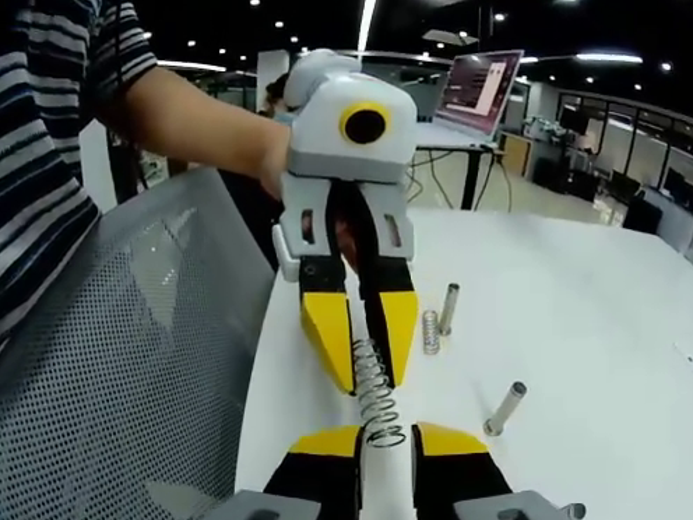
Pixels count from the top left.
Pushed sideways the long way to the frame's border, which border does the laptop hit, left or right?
left
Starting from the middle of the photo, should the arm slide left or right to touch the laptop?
right
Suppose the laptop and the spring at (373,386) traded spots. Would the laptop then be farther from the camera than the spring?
no
